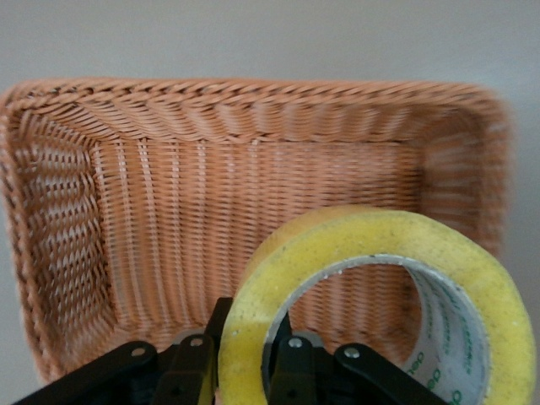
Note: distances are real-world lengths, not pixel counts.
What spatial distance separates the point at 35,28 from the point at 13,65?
0.117ft

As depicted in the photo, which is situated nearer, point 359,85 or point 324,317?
point 359,85

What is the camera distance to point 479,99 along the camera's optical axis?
204mm

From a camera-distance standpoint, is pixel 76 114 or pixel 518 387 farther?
pixel 76 114

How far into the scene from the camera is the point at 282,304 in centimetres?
11.2

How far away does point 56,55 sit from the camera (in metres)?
0.263

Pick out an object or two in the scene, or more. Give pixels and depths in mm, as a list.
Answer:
- tape [370, 253]: 109 mm
- basket floor [126, 211]: 285 mm

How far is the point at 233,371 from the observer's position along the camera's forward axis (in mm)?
114

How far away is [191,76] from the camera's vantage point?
0.264m

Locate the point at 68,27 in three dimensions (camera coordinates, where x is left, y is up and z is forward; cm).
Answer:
(16.3, 14.3, 25.9)

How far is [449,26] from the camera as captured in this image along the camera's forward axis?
252 mm

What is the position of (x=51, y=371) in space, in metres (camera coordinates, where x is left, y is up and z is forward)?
(0.175, -0.131, 0.257)

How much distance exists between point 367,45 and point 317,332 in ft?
0.827

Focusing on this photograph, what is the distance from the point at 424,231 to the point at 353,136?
16.5cm

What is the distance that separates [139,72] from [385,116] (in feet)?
0.644

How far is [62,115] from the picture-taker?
0.232 m

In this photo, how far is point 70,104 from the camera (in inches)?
8.73

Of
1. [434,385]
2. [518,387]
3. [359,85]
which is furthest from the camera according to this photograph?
[359,85]
